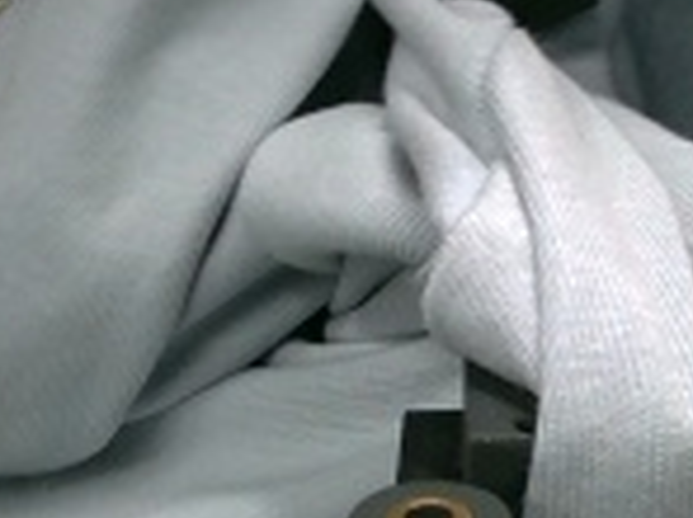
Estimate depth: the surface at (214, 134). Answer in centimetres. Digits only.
14.9

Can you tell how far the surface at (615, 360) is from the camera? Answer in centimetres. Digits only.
7.9

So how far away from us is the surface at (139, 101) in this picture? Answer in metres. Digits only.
0.150

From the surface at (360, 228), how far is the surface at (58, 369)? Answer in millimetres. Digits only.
54

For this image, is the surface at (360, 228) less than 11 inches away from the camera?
Yes.

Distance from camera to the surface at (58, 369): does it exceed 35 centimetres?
No.

